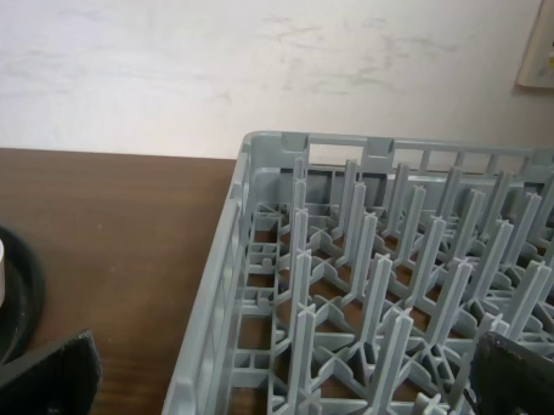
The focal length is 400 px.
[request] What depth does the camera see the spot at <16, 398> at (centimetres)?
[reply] Roughly 6.8 cm from the viewpoint.
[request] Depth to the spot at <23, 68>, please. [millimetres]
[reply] I'd say 562 mm.
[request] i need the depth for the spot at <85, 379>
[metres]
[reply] Around 0.090 m.
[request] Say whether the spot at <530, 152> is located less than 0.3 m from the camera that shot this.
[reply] No.
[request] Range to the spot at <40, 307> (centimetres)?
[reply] 33.0 cm or so.
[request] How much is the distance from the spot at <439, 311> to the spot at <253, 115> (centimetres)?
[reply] Just about 39.8 cm.
